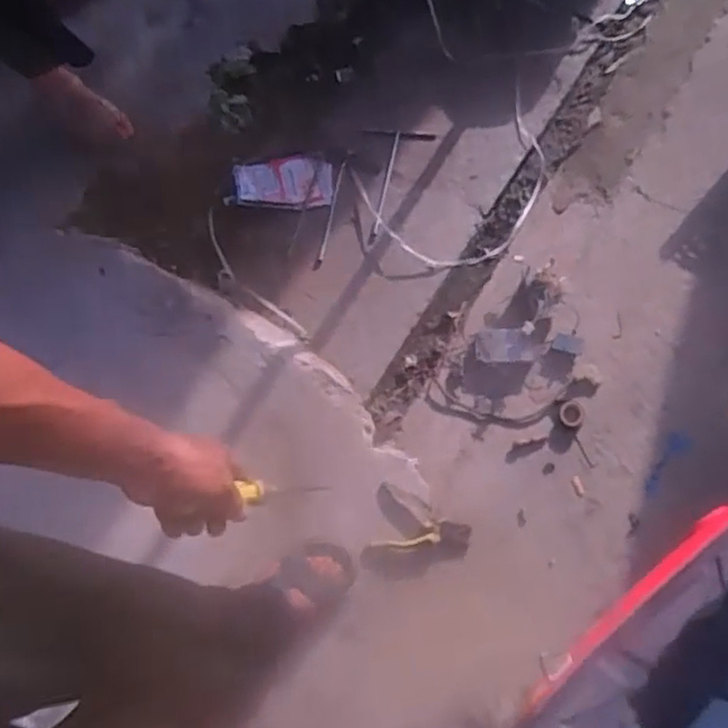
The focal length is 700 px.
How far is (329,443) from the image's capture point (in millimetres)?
1362

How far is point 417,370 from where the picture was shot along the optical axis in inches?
57.50

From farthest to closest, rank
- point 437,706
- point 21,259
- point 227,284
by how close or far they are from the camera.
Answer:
1. point 227,284
2. point 21,259
3. point 437,706

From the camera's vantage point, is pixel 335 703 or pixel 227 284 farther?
pixel 227 284

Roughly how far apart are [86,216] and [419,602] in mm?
1012

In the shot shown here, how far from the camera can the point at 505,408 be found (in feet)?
4.62

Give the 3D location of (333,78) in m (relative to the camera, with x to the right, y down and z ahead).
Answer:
(-0.077, -0.738, 1.772)

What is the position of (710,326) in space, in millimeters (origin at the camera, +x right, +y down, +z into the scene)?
(704, -74, 1347)

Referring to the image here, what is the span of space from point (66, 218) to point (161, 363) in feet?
1.14

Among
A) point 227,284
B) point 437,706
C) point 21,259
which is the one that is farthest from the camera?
point 227,284

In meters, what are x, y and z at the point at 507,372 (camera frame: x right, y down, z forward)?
(0.296, 0.016, 1.413)

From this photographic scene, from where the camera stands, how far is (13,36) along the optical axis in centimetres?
132.5

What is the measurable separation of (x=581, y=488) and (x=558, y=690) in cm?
49.8

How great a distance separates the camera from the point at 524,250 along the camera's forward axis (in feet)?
4.98

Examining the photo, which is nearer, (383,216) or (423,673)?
(423,673)

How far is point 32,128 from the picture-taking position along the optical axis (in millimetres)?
1459

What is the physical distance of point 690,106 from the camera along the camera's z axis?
5.123 ft

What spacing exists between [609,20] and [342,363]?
1.12m

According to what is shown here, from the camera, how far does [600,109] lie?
160.4 centimetres

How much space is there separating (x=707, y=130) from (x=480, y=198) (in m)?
0.56

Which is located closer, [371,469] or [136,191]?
[371,469]

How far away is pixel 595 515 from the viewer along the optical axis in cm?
134.1

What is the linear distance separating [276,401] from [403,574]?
0.41 m
